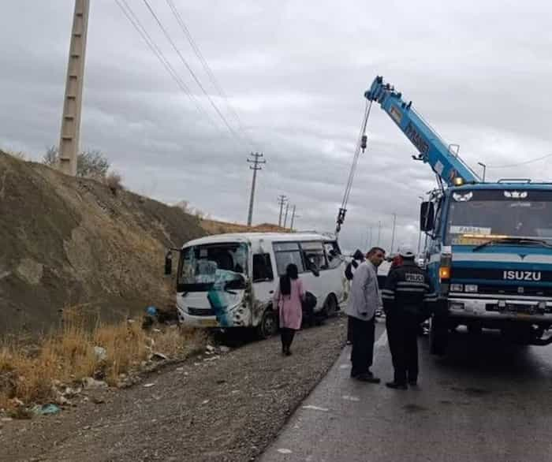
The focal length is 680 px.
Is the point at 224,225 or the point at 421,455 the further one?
the point at 224,225

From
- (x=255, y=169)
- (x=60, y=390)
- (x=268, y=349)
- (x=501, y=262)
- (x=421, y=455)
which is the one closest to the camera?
(x=421, y=455)

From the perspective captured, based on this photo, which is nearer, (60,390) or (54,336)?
(60,390)

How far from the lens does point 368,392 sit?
8.41m

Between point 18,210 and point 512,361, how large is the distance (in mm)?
13859

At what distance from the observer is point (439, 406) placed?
25.7ft

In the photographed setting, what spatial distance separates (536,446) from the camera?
6.36 metres

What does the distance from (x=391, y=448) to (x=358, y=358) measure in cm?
302

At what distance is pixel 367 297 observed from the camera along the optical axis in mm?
9086

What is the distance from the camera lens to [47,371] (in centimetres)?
1151

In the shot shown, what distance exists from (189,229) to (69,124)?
799cm

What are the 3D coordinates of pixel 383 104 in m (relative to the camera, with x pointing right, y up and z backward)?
(3.22, 3.79, -20.45)

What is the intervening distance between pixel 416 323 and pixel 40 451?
4759 millimetres

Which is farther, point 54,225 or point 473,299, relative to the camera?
point 54,225

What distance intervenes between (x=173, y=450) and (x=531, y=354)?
26.4 feet

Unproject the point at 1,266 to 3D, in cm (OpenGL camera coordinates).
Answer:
(-664, -85, -1655)

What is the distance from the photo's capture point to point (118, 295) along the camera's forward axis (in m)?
20.7

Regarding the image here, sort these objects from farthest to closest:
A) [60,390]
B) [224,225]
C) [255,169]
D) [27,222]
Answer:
[255,169]
[224,225]
[27,222]
[60,390]

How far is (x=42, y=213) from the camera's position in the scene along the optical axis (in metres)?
20.1

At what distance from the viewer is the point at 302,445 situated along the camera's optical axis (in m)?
6.13

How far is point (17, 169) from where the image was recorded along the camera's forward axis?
67.9 feet

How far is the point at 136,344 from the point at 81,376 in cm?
258

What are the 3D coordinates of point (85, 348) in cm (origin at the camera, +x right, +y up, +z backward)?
(-375, -232, -1345)
